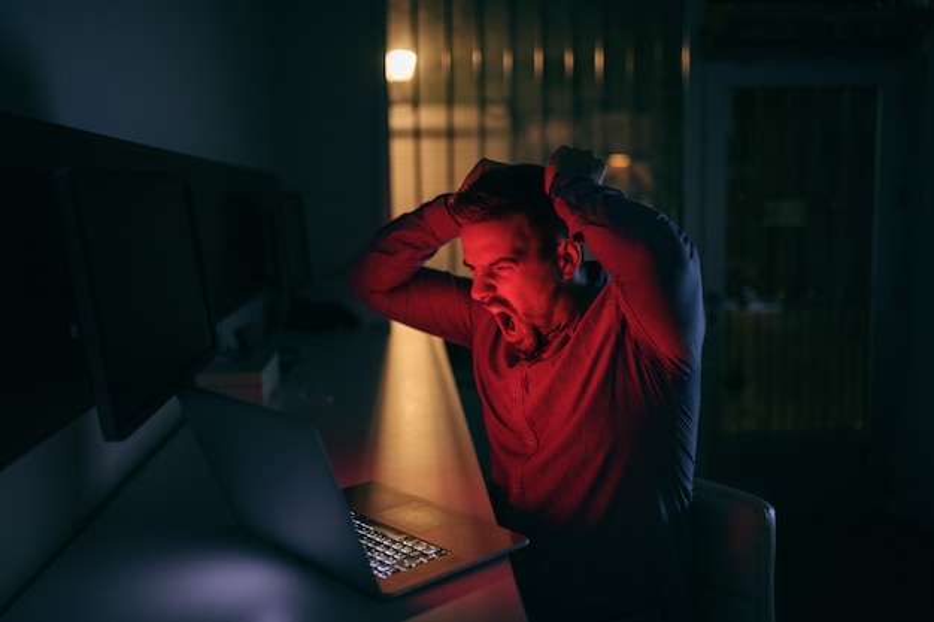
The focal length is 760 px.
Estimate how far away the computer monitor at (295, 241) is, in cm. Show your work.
Edges: (286, 189), (297, 291)
Physical span ≈ 38.3 cm
Span in the image = sqrt((297 - 286)^2 + (291 - 189)^2) = 103 px
Distance = focal length * physical span / span in the image = 760 * 38.3 / 103 = 282.6 cm
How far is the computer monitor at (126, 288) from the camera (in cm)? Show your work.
Edges: (74, 169), (123, 439)
Physical span ≈ 39.8 cm
Span in the image = sqrt((123 - 74)^2 + (439 - 169)^2) = 274 px
Distance = focal length * physical span / span in the image = 760 * 39.8 / 274 = 110.4 cm
